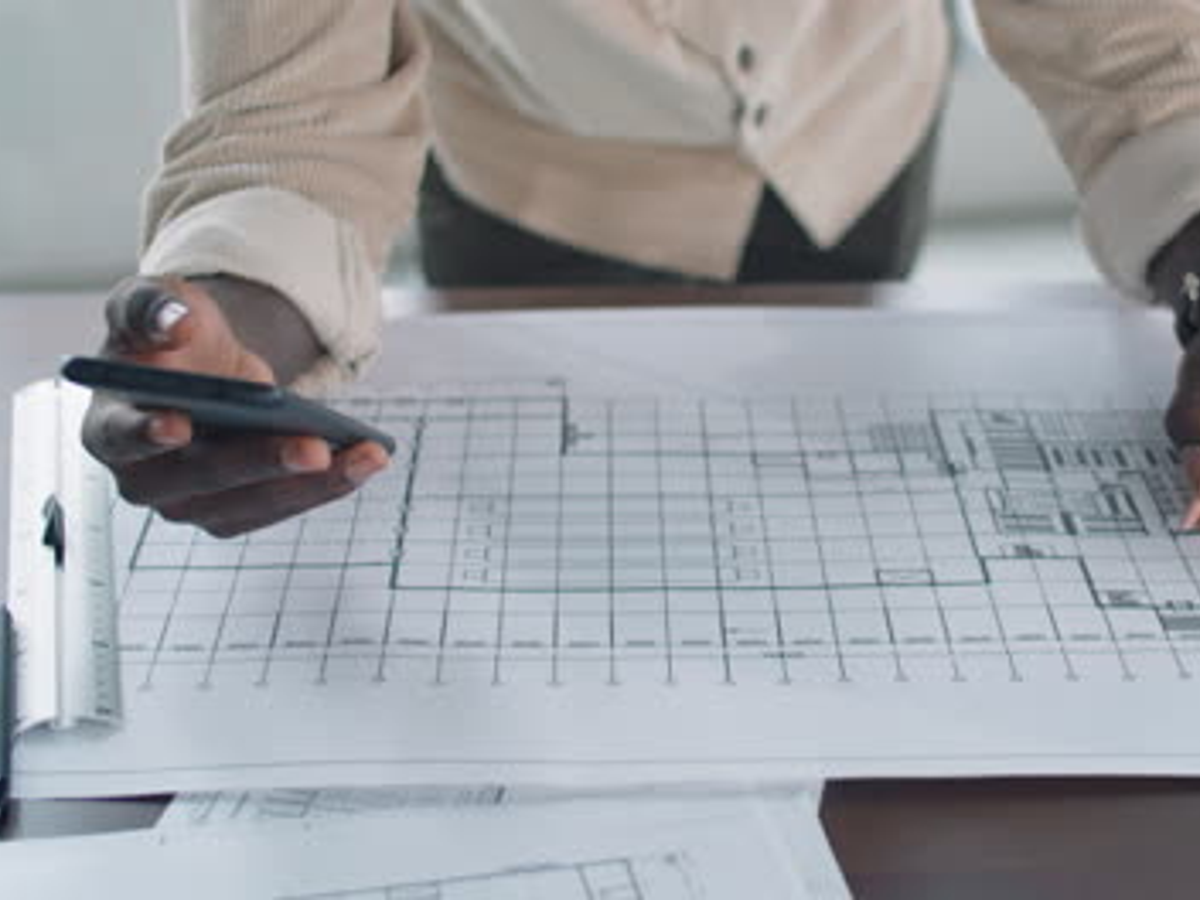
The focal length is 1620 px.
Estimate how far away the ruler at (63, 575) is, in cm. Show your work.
Edges: (52, 379), (67, 729)
True size ≈ 14.8 cm
Size in the image = √((67 − 52)² + (729 − 379)²) = 350 px
Depth = focal length × true size / size in the image = 1620 × 14.8 / 350 = 68.5 cm
